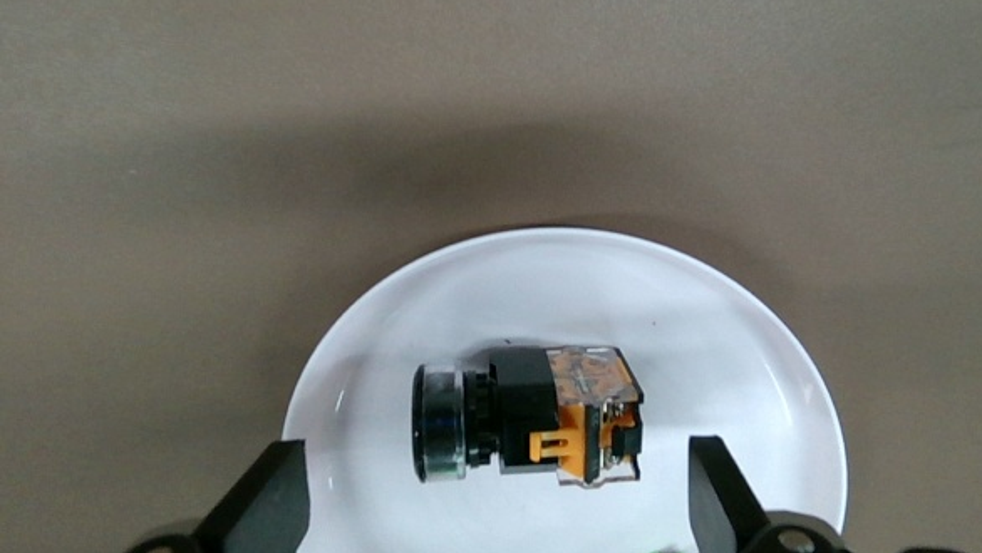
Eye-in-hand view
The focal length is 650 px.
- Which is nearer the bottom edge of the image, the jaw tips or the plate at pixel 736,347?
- The jaw tips.
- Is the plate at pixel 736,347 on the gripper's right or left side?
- Right.
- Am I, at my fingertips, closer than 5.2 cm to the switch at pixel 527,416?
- Yes.
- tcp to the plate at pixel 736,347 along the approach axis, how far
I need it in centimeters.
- 4.8 cm.
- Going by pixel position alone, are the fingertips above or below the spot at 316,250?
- Below.
